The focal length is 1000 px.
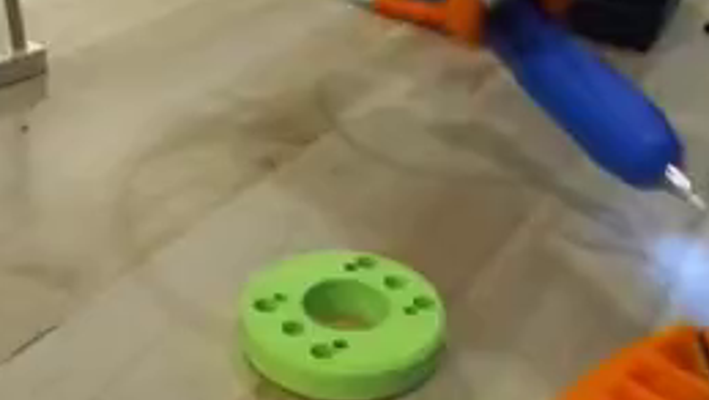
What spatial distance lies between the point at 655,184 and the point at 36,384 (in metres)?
0.312

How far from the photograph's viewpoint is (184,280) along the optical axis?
47.3 centimetres

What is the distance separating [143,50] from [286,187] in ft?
0.631

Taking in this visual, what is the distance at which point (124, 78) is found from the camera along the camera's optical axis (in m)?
0.654

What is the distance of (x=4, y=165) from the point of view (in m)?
0.549

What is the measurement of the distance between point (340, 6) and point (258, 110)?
199 mm

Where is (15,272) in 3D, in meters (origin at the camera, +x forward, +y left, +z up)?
(0.468, 0.152, -0.034)

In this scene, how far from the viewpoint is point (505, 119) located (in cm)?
65.3

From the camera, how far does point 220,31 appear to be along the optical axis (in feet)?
2.409

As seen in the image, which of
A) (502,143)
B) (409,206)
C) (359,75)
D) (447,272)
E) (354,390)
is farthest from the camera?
(359,75)

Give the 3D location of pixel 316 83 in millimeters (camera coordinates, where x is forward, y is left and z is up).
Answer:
(672, 24, 75)

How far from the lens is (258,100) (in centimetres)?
64.4

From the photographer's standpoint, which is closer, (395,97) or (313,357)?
(313,357)

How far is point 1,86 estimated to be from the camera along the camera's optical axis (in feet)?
2.050

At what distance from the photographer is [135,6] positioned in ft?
2.479

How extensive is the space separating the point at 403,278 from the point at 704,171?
0.856 ft

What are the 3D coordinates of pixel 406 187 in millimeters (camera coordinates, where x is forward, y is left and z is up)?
(564, -30, 7)

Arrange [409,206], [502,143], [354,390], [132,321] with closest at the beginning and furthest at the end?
[354,390] → [132,321] → [409,206] → [502,143]

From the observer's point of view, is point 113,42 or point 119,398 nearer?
point 119,398

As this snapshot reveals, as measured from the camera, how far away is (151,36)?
0.714 meters

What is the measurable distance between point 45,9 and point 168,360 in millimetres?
397

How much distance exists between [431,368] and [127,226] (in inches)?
7.01

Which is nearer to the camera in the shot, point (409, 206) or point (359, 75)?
point (409, 206)
